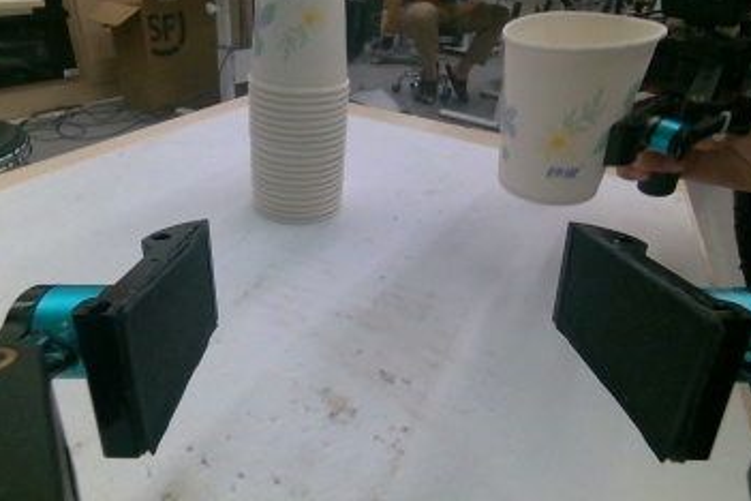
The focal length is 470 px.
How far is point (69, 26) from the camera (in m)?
2.429
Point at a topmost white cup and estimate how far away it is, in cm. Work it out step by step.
Location: (298, 24)
Endpoints: (253, 37), (345, 37)
Size in pixels = 345 − 253 = 92 px
True size ≈ 6.0 cm
Depth = focal length × true size / size in pixels = 470 × 6.0 / 92 = 30.7 cm
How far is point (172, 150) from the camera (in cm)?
46.3
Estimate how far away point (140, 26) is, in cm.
228.5
